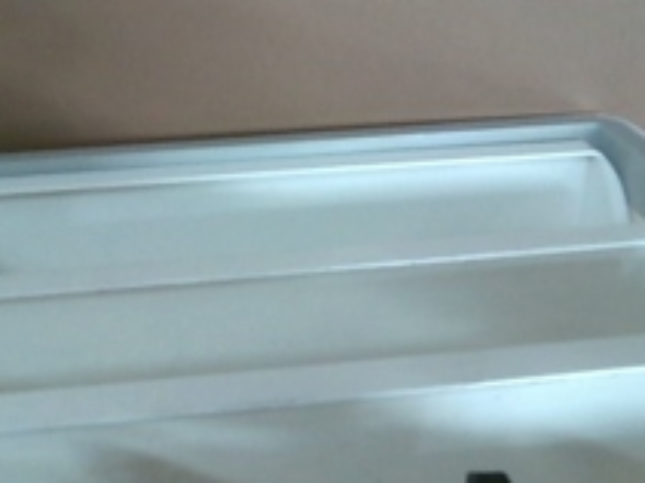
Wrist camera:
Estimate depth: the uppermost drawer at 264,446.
183 mm

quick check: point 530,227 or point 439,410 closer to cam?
Point 439,410

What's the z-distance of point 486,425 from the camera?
188 mm

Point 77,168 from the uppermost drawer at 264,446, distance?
159 mm

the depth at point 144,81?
302 mm

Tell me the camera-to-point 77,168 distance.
303 mm

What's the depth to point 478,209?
316 mm

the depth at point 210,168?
304 mm

